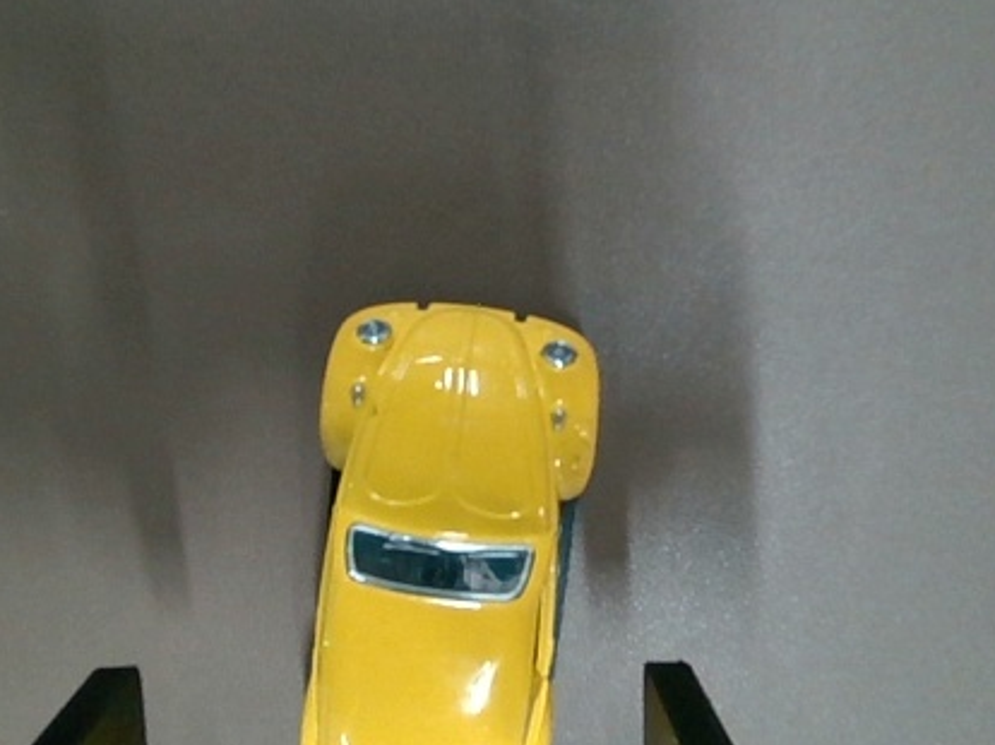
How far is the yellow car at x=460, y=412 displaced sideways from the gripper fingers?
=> 1.1cm to the right, roughly.
